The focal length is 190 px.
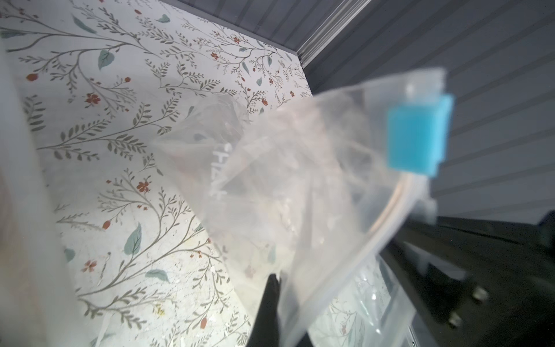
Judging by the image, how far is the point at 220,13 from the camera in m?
0.44

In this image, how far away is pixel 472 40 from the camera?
39.2cm

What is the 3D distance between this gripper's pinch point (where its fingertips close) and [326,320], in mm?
341

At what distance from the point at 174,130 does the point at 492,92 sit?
1.931ft

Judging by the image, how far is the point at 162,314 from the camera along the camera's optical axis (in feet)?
0.70

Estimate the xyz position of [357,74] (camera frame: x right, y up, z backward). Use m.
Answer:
(0.229, 0.266, -0.560)

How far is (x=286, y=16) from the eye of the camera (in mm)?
511

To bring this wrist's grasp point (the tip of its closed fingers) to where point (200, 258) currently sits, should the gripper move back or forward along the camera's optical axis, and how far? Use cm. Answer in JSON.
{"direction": "forward", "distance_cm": 16.0}

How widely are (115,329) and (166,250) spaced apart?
7.5 centimetres

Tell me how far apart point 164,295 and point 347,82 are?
2.054ft

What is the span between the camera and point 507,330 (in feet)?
0.26

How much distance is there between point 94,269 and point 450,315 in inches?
11.24

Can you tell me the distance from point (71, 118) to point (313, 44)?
626 millimetres

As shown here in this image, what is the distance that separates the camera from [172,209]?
0.25m

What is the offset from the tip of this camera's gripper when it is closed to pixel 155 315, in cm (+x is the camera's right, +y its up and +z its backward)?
(-13.1, -9.1, -11.5)

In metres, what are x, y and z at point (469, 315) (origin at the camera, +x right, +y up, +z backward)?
(0.091, -0.063, -0.092)

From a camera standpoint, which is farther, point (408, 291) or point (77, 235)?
point (77, 235)

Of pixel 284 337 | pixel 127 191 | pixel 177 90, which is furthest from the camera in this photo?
pixel 177 90

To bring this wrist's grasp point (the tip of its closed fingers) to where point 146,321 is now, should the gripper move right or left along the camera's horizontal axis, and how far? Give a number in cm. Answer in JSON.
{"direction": "left", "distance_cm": 13.7}

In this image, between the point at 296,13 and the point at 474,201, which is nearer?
the point at 474,201

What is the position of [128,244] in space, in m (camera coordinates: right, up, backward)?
(-0.163, -0.073, -0.213)

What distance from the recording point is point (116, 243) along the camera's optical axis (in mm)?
206

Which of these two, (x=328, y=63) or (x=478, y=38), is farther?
(x=328, y=63)

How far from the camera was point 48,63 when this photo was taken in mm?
216

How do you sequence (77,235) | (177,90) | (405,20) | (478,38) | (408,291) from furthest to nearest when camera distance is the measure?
(405,20) > (478,38) > (177,90) > (77,235) > (408,291)

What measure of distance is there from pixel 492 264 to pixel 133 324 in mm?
283

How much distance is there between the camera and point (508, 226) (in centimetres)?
9.6
